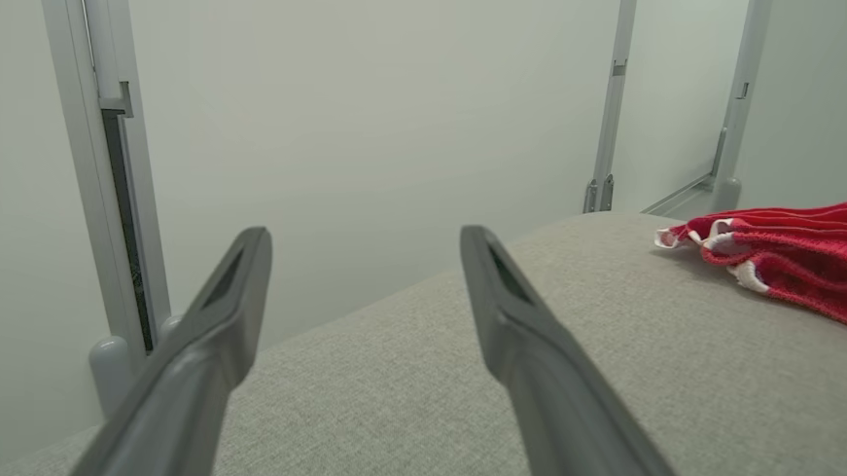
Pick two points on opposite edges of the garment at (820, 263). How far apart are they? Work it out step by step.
Actual size ≈ 7.4 cm
Endpoints: (805, 308), (842, 203)
Apparent size = √((842 − 805)² + (308 − 203)²) = 111 px
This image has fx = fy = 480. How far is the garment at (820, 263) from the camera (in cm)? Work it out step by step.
Depth = focal length × actual size / apparent size = 480 × 7.4 / 111 = 32.0 cm
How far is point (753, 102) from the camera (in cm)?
101.0
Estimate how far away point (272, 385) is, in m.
0.262
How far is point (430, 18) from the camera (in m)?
0.686
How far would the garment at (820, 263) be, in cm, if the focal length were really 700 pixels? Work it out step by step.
Depth = focal length × actual size / apparent size = 700 × 7.4 / 111 = 46.7 cm
